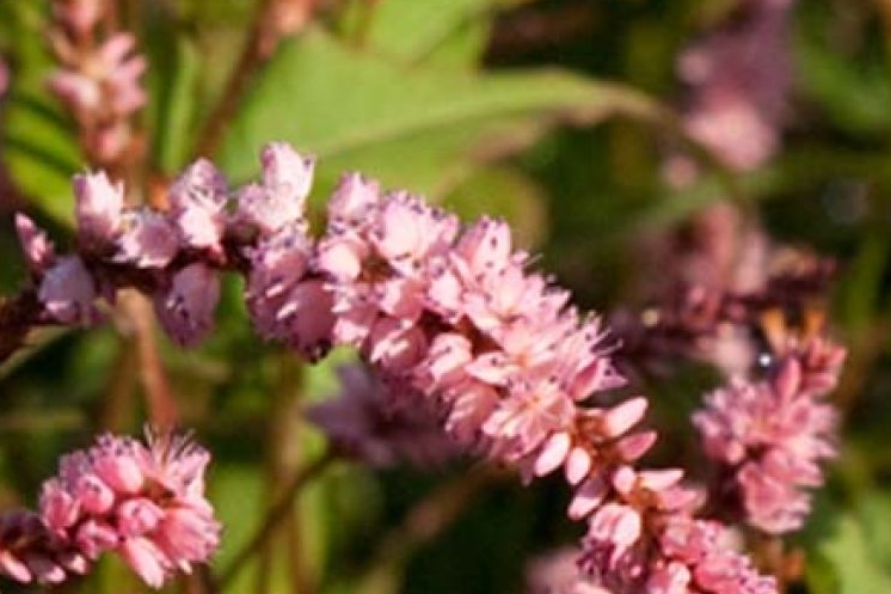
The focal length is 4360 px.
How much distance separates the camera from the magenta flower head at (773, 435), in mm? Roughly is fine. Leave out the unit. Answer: 340
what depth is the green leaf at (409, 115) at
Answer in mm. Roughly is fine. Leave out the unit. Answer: 439
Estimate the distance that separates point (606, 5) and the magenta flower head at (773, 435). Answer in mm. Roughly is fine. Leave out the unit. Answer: 291
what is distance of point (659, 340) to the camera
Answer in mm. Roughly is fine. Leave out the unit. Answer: 362
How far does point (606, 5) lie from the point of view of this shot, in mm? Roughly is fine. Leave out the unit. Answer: 625
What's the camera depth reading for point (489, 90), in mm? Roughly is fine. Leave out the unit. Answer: 447
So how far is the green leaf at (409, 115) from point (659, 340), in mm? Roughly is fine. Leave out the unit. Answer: 83
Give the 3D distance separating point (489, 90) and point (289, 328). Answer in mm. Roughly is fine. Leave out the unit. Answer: 147
